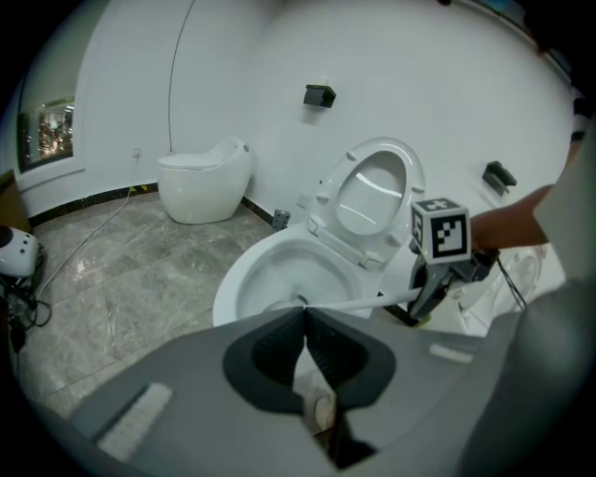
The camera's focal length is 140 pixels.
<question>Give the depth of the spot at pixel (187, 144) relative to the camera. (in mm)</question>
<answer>1041</answer>
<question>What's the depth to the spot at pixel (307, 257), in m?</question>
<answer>0.547</answer>
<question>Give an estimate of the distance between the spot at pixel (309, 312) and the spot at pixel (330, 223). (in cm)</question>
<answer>44.6</answer>
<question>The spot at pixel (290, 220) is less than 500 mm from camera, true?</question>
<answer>No.</answer>
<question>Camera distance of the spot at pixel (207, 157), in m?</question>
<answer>0.818</answer>
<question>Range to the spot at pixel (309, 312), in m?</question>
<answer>0.093</answer>
